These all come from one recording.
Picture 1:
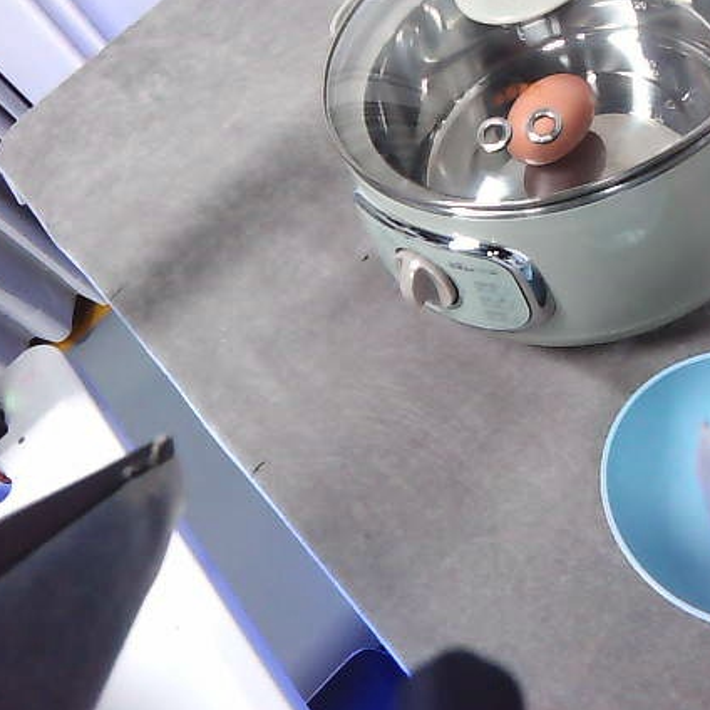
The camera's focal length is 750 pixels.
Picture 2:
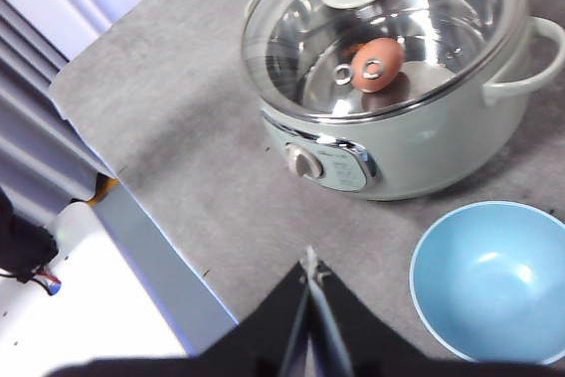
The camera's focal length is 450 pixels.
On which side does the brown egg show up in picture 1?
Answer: right
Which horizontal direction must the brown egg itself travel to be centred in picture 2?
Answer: left
